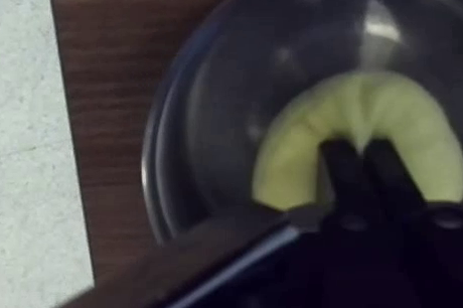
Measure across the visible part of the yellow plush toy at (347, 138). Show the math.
Actual span ≈ 4.4 cm
Endpoints: (260, 143), (455, 133)
Apparent span = √((455 - 260)² + (143 - 133)²) = 195 px
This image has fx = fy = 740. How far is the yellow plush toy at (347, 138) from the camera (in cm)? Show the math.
Distance = focal length · actual span / apparent span = 740 · 4.4 / 195 = 16.7 cm
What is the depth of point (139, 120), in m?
0.19
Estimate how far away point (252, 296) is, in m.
0.11
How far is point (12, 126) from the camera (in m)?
0.92
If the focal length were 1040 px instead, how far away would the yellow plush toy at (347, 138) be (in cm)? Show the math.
Distance = focal length · actual span / apparent span = 1040 · 4.4 / 195 = 23.5 cm
